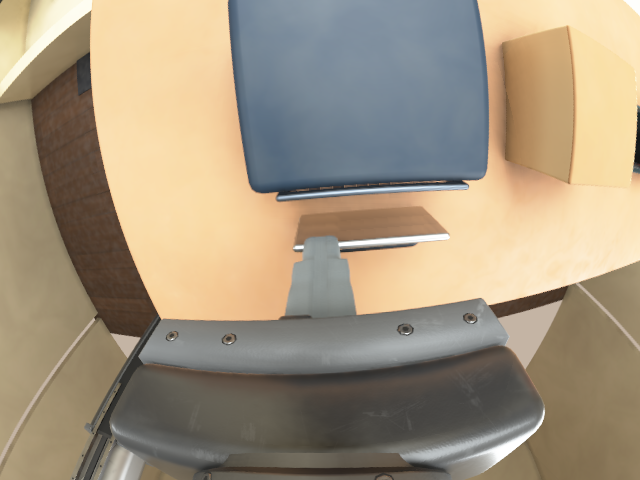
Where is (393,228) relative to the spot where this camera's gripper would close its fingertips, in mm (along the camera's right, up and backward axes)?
(48, 14, -9)

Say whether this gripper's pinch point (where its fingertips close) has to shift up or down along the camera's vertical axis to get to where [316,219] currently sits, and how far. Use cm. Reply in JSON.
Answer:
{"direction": "up", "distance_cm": 2.2}

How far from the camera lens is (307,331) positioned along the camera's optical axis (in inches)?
2.81

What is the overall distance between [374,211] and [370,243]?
0.051 metres

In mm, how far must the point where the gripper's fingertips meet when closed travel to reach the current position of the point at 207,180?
133

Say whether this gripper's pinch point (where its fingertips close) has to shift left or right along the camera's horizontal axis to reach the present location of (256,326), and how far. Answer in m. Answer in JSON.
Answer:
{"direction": "left", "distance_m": 0.020}

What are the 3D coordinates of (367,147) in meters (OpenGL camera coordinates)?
(0.024, 0.046, -0.124)

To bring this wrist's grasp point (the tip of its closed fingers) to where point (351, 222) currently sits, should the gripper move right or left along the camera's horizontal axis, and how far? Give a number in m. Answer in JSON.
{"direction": "right", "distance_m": 0.021}

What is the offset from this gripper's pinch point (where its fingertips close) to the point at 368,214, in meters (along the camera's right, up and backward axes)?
(0.036, 0.026, -0.036)

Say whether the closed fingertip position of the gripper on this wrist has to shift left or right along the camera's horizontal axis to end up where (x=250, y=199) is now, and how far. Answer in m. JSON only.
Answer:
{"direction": "left", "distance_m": 0.064}

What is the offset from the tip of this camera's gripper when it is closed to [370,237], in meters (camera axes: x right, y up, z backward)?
(0.030, 0.008, 0.000)

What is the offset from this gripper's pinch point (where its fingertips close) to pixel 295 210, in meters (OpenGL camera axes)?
(-0.023, 0.033, -0.070)

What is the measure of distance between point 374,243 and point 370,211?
51 millimetres

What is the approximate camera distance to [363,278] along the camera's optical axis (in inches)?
10.43

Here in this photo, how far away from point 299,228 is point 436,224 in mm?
98

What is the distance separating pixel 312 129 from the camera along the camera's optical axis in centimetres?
12.0

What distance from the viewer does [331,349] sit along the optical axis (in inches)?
2.54

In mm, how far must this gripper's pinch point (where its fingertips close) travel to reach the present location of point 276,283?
121

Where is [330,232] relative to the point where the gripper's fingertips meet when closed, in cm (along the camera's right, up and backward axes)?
(0.6, 1.2, -1.2)

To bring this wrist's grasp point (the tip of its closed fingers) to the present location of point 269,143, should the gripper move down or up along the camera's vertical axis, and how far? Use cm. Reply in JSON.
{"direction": "up", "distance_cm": 5.5}
